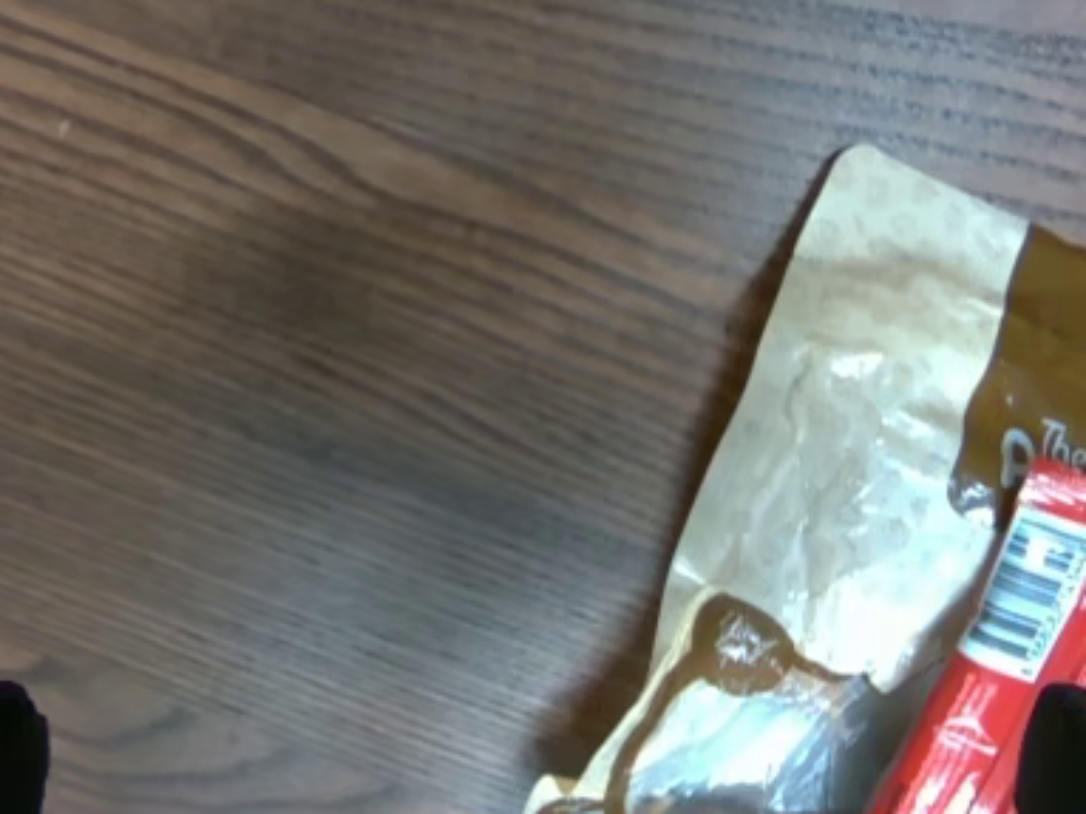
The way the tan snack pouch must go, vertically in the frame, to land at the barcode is down.
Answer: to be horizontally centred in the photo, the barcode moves left.
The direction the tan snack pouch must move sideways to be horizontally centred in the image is left.
